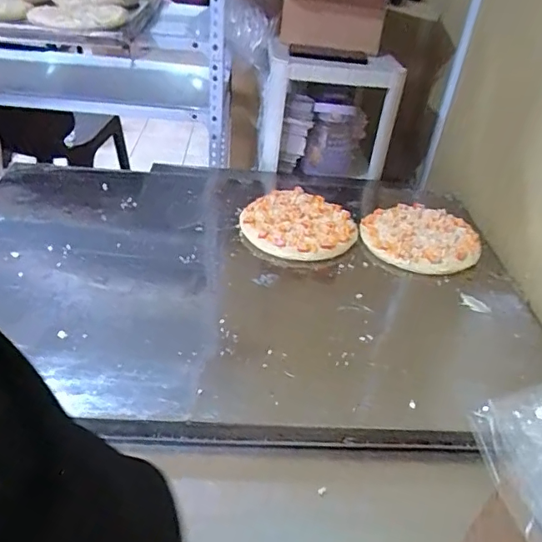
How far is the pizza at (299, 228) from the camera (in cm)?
89.5
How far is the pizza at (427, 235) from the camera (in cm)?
88.7
